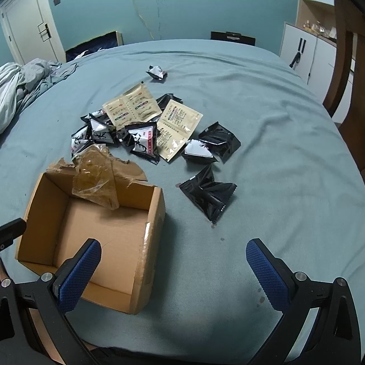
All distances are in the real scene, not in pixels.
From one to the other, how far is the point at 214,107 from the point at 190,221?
247mm

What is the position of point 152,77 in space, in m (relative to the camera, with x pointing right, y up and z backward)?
(-0.080, 0.296, -0.417)

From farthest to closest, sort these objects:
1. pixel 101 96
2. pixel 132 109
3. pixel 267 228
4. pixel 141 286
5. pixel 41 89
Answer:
pixel 41 89 → pixel 101 96 → pixel 132 109 → pixel 267 228 → pixel 141 286

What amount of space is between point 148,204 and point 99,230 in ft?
0.28

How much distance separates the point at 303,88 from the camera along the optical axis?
16.56 inches

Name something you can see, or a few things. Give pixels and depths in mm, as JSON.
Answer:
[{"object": "open brown cardboard box", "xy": [111, 234], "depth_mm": 218}]

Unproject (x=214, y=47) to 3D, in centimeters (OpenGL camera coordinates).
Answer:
(14.8, 59.7, -58.5)

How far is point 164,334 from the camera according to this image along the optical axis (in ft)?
0.49

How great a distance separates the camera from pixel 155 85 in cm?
40.0

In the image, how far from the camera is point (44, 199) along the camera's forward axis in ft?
0.61

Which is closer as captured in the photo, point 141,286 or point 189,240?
point 141,286

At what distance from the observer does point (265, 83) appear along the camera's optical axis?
40.6cm

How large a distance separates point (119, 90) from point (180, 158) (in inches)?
11.61

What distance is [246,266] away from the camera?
0.626ft

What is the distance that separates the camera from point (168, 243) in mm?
212

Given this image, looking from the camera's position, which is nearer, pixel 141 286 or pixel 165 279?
pixel 141 286

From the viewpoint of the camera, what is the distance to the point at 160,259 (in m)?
0.20

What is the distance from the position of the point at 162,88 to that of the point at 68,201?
13.33 inches
